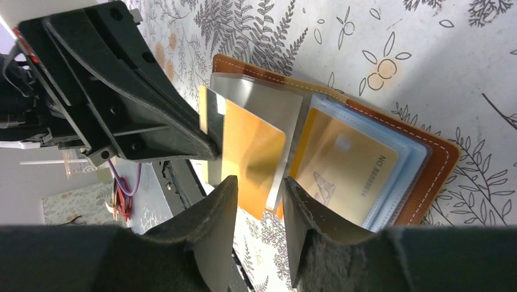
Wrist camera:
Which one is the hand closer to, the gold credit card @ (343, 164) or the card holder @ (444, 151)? It's the gold credit card.
